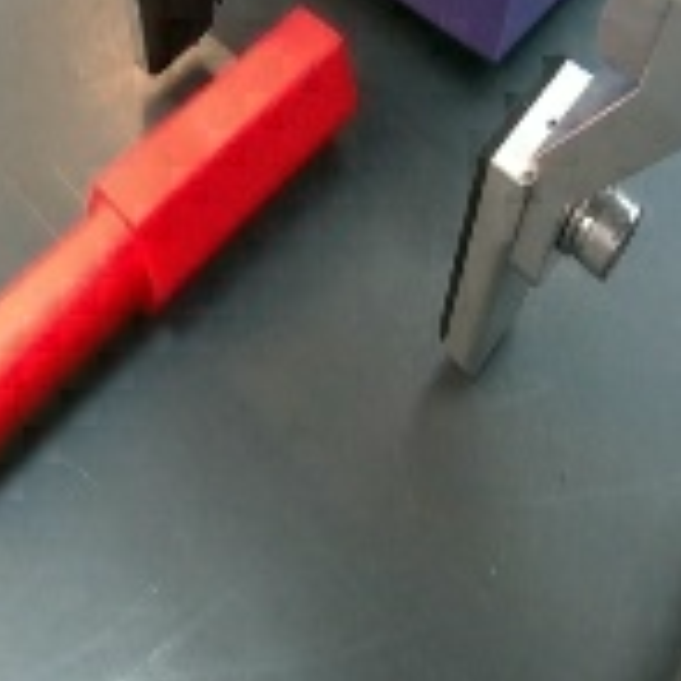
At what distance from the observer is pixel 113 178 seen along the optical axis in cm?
12.6

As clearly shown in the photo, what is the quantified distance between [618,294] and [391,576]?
6.6 centimetres

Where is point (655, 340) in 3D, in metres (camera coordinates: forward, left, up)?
(0.145, -0.060, 0.000)

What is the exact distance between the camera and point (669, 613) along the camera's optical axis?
4.75 inches

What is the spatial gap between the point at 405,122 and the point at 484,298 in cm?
5.3

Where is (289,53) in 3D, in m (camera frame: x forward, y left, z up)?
(0.144, 0.010, 0.044)

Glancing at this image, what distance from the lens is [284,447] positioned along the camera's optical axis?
5.02 inches

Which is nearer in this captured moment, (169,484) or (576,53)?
(169,484)

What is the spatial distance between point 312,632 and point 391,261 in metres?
0.060

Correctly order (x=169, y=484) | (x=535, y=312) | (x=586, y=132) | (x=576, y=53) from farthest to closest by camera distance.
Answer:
(x=576, y=53)
(x=535, y=312)
(x=169, y=484)
(x=586, y=132)

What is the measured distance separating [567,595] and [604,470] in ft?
0.065

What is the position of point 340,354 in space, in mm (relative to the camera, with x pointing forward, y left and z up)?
(137, 0, -2)

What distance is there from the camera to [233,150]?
133mm

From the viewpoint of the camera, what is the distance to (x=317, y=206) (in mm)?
154

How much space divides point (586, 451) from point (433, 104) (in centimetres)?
7.1

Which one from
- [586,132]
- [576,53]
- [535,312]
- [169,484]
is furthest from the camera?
[576,53]

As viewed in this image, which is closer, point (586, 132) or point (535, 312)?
point (586, 132)

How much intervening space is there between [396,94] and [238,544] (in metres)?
0.091

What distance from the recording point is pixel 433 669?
0.371 ft

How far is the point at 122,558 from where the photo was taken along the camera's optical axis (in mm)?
115

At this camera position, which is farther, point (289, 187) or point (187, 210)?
point (289, 187)

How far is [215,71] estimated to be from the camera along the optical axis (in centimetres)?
17.0

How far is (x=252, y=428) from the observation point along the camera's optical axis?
128mm
